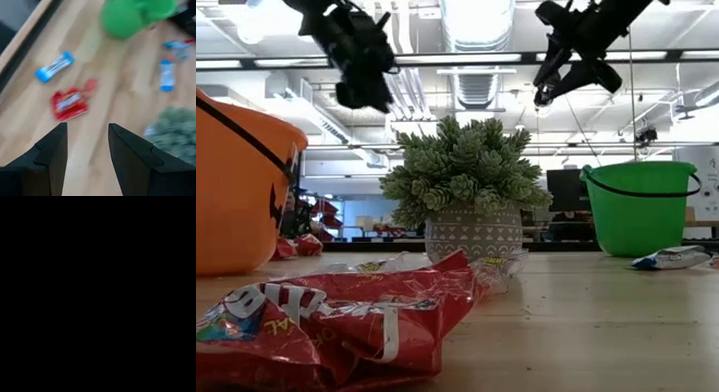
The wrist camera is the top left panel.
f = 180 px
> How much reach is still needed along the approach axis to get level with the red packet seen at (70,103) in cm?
25.6 cm.
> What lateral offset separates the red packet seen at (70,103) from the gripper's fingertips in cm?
Left: 1.6 cm.
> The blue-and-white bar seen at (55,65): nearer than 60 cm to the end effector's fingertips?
Yes.
